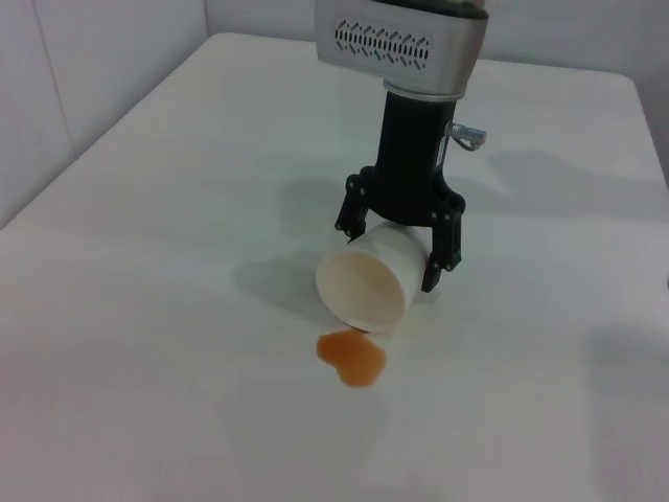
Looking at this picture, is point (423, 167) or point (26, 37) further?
point (26, 37)

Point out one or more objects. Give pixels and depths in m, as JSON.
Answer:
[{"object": "stain", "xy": [353, 359], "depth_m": 0.463}, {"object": "cup", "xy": [366, 284], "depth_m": 0.461}]

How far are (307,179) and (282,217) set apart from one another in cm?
7.1

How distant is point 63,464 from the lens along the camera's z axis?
0.389 m

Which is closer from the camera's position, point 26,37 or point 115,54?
point 26,37

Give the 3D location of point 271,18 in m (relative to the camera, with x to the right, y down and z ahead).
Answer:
(-0.082, -0.345, 0.938)

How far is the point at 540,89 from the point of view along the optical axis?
2.752 ft

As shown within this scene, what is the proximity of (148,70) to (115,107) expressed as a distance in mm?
90

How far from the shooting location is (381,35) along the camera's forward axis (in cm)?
38.3

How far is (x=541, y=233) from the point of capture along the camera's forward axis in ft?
1.940

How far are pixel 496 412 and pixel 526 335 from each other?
0.083m

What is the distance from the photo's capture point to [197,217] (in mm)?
594

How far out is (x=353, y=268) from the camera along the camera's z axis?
1.507 ft

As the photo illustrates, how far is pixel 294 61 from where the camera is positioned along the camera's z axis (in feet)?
2.920

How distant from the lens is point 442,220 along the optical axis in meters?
0.449

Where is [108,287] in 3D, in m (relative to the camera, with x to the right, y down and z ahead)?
(-0.176, 0.027, 0.514)

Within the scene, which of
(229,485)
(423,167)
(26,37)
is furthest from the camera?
(26,37)
